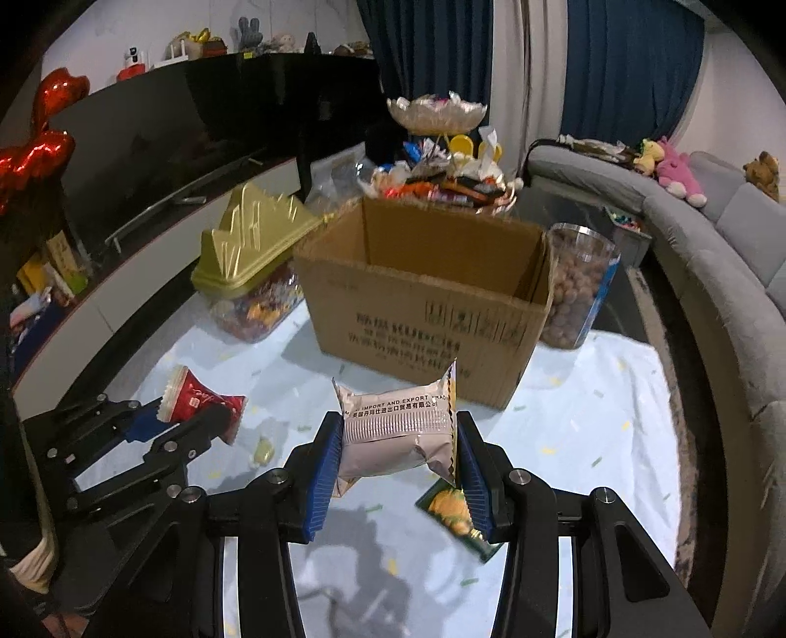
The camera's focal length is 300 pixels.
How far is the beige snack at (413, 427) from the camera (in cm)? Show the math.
Actual span: about 4.1 cm
Edges: (343, 429), (455, 427)
Apparent span = sqrt((455 - 343)^2 + (429 - 427)^2) = 112 px
Depth = focal length * actual span / apparent span = 300 * 4.1 / 112 = 11.0 cm
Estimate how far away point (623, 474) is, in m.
0.24
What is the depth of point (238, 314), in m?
0.37
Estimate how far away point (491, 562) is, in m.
0.20
